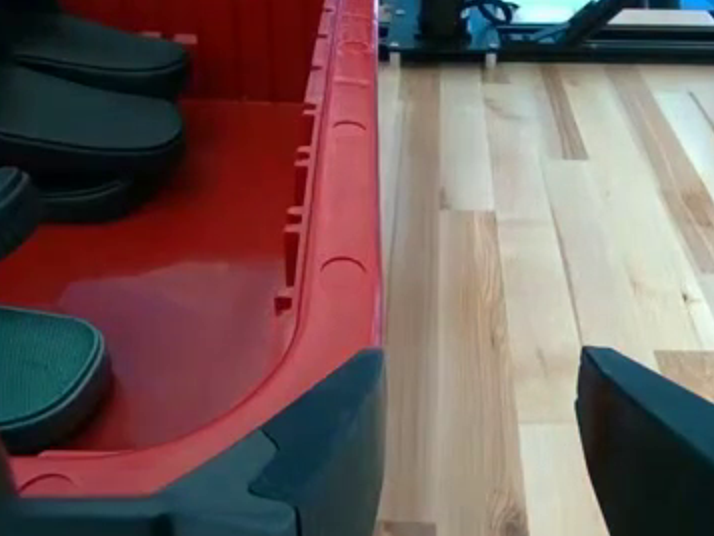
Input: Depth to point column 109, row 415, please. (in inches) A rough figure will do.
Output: The depth is 14 in.
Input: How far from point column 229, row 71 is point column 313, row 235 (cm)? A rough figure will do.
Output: ~51 cm
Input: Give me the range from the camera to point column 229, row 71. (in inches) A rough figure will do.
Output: I'd estimate 24 in.
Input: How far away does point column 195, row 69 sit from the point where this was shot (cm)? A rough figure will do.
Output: Around 62 cm.
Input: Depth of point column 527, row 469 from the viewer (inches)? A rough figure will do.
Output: About 13 in from the camera.
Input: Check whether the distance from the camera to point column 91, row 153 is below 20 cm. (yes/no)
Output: No.
